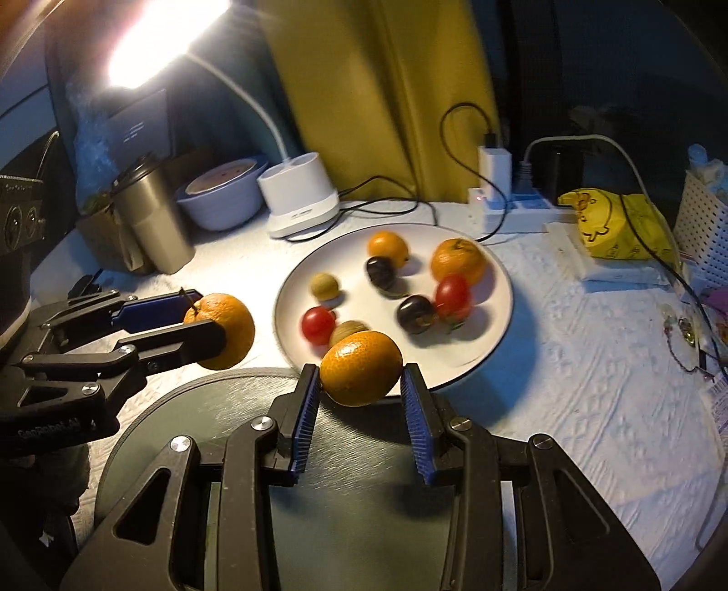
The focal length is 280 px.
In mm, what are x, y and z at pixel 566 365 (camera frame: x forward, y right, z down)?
(152, 143, 47)

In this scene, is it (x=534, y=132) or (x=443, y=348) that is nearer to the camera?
(x=443, y=348)

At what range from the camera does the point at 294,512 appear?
0.120 m

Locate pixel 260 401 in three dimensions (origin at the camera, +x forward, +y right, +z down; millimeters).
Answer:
(180, -71, 73)

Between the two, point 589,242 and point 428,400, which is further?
point 589,242

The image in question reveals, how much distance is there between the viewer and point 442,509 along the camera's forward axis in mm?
111

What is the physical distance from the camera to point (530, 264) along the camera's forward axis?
228mm

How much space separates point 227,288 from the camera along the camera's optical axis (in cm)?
28.7

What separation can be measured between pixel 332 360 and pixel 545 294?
0.192 metres

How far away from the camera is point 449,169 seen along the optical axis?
1.019 feet

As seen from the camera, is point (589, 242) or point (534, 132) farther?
point (534, 132)

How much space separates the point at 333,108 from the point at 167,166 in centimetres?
29.0

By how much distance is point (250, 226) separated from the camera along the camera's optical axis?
391mm

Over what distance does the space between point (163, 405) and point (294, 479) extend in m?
0.197

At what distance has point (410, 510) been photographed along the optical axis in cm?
11.4

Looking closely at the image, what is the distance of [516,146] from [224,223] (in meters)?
0.418

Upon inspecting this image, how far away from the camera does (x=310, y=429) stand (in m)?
0.091

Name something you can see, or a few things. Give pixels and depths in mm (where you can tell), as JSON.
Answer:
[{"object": "fruit-crowded plate", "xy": [482, 346]}, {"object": "dark round tray", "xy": [191, 409], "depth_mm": 180}, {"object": "desk", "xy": [569, 364], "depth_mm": 152}]
